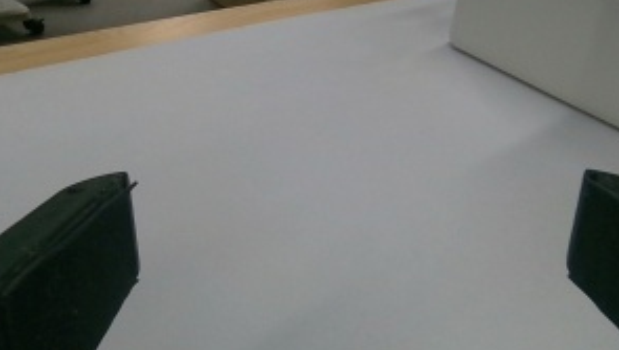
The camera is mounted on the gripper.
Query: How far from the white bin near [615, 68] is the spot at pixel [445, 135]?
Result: 14.2 cm
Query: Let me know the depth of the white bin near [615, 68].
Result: 34.3 cm
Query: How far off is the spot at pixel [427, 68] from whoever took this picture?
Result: 41.7 cm
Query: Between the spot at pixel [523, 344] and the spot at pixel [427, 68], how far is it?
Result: 27.2 cm
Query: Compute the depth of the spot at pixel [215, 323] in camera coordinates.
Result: 20.3 cm
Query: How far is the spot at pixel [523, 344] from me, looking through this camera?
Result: 21.0 cm
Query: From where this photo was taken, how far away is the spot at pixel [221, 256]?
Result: 23.1 cm
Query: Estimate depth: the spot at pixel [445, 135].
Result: 33.6 cm
